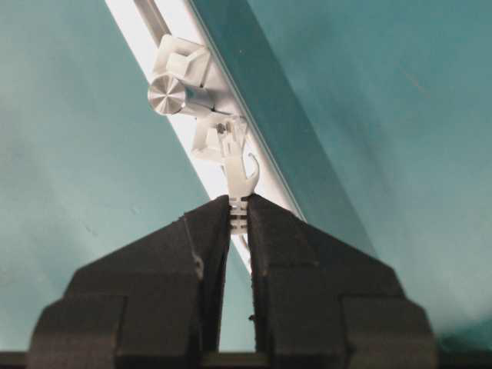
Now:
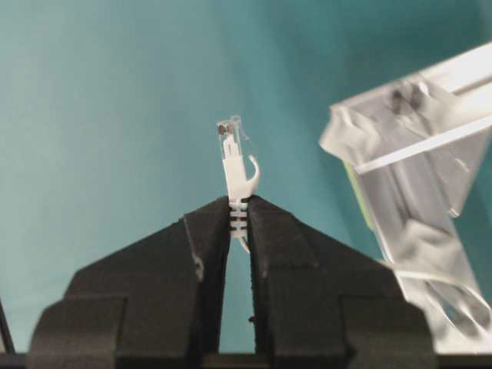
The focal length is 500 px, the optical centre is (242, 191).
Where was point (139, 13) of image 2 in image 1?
out of view
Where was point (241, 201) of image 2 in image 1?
moved
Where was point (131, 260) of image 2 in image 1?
on the gripper
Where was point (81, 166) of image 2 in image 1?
out of view
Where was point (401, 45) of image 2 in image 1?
out of view
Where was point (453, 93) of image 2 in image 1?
out of view
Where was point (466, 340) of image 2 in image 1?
out of view
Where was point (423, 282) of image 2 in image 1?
out of view
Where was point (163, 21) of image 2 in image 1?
out of view
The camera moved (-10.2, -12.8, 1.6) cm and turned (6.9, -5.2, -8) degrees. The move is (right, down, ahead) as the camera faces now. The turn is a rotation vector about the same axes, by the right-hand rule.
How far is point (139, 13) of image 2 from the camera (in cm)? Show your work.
In image 1: out of view, so can't triangulate
Depth by eye ≈ 25.8 cm
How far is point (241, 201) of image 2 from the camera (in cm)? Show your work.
In image 1: it moved, so can't triangulate
Depth by eye ≈ 15.8 cm
